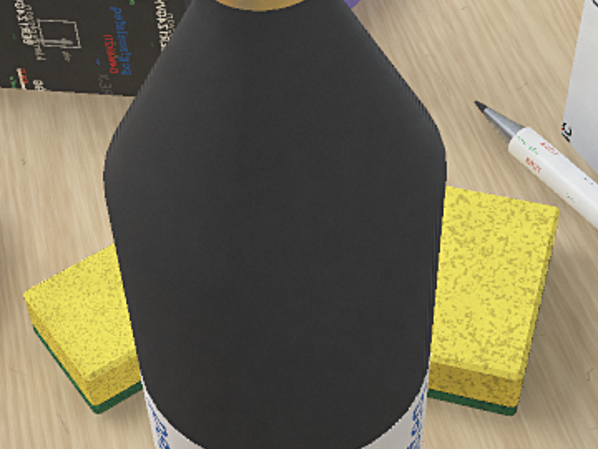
Question: Which is the more distant of the marker near (577,188) and the bottle near (281,280)?
Answer: The marker.

Question: distance from camera to the spot at pixel (364,105) in mm? A rough figure will do. Don't use digits.
Answer: Three hundred five millimetres.

Question: Tell me if the spot at pixel (421,215) is nearer to the camera than 620 millimetres. (Y/N)
Answer: Y.

Question: Given 500 millimetres, is the spot at pixel (316,90) nearer the camera than that? (Y/N)
Answer: Y.

Question: Camera distance of the spot at pixel (475,108) in mm? A rough figure will do. Don't use digits.
Answer: Six hundred eighty-one millimetres.

